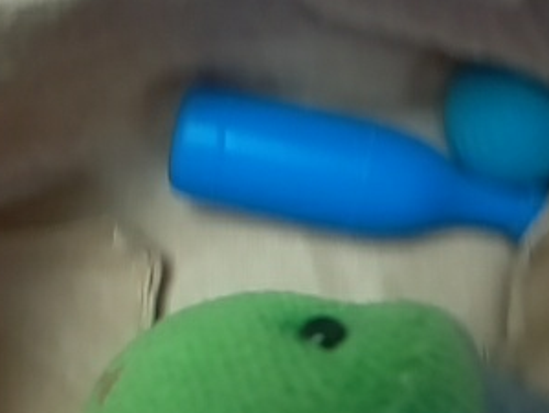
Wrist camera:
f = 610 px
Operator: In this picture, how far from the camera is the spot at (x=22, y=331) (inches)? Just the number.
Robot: 7.5
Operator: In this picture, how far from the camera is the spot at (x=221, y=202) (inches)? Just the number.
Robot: 6.9
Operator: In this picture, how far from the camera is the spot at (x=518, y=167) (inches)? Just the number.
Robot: 6.7
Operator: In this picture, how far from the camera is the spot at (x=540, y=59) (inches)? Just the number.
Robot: 5.7
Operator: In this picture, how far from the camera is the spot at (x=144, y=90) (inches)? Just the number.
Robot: 7.2
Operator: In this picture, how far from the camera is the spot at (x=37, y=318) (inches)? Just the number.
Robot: 7.5
